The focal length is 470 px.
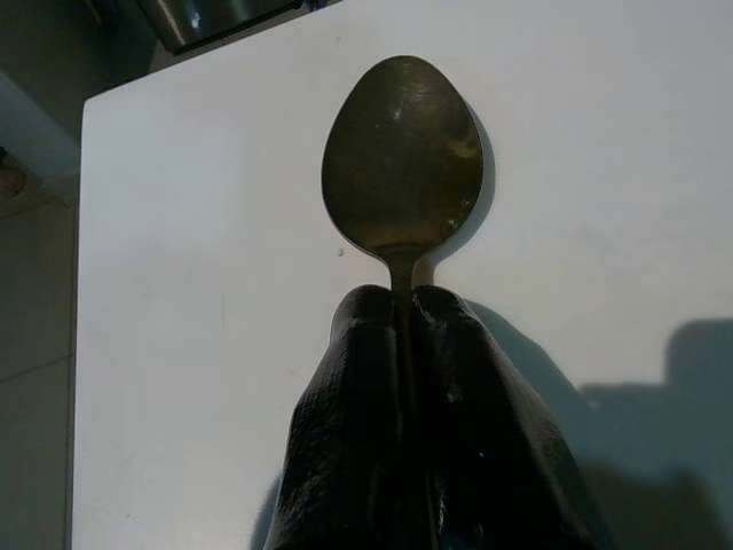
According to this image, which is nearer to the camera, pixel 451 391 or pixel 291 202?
pixel 451 391

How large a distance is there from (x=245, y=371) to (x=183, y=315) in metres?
0.029

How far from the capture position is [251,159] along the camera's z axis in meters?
0.149

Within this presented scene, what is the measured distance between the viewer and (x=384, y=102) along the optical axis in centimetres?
12.7

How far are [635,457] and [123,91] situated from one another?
199 millimetres

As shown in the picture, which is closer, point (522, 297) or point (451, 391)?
point (451, 391)

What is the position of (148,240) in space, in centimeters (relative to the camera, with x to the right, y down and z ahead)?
(-7.0, -1.0, 14.6)

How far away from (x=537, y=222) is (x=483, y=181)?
0.018 meters

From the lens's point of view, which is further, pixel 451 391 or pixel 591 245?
pixel 591 245

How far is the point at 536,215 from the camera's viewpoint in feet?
0.392

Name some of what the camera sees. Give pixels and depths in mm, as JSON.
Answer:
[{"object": "spoon", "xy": [401, 160], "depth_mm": 123}]

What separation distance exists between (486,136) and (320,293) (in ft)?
0.211

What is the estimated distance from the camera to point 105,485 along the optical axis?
0.120 metres

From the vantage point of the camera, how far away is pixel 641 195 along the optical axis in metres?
0.117

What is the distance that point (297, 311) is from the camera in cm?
12.4

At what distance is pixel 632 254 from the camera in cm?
11.1

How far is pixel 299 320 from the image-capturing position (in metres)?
0.123

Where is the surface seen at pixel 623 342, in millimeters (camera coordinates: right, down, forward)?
(58, 16, 104)
